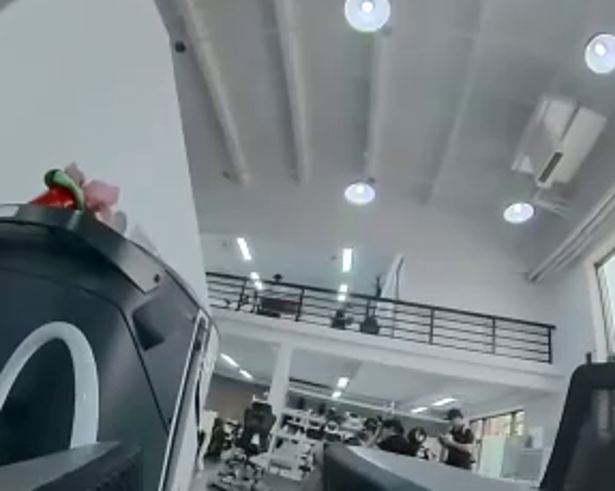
<question>In the actual world, pixel <101, 309> is how far from pixel <322, 262>?
[1] 712 cm [2] 4883 cm [3] 2570 cm [4] 1353 cm</question>
<answer>[1]</answer>
<question>In the actual world, pixel <457, 331> is how far from pixel <281, 110>?
[1] 545 cm [2] 239 cm [3] 361 cm [4] 823 cm</question>
<answer>[1]</answer>
<question>In the actual world, pixel <444, 309> is how far from pixel <313, 322>?
[1] 552 cm [2] 263 cm [3] 125 cm</question>
<answer>[2]</answer>
<question>Depth to pixel <101, 309>, please.
[1] 20 cm [2] 5 cm [3] 42 cm [4] 10 cm</question>
<answer>[3]</answer>
